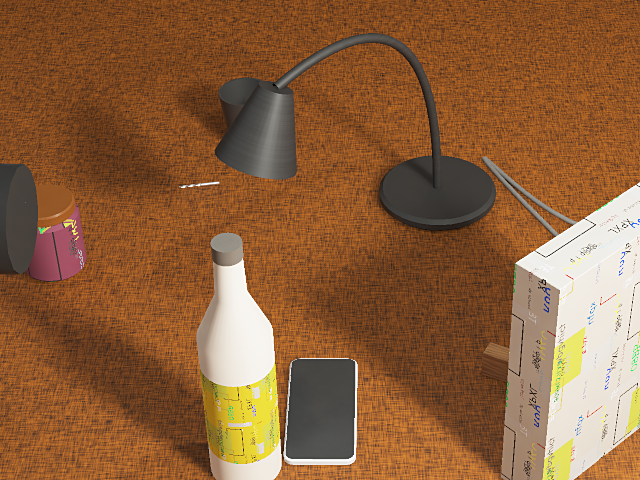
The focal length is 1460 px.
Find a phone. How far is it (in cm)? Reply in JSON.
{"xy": [321, 412], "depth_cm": 160.3}
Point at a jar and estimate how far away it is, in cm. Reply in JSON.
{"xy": [57, 236], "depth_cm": 176.2}
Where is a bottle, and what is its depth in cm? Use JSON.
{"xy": [238, 373], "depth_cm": 142.5}
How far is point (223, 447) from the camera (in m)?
1.495
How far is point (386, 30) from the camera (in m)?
2.270
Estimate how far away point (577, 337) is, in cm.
138.4
